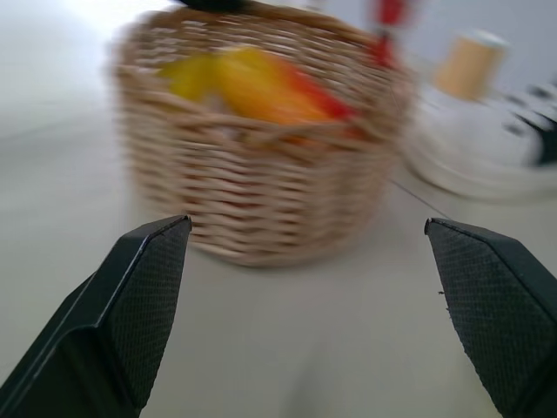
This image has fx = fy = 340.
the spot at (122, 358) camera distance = 61 mm
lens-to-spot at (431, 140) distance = 311 mm
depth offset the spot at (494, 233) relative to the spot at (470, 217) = -210 mm
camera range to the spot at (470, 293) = 79 mm
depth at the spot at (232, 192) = 173 mm
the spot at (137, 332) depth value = 67 mm
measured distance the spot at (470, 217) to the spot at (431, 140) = 76 mm
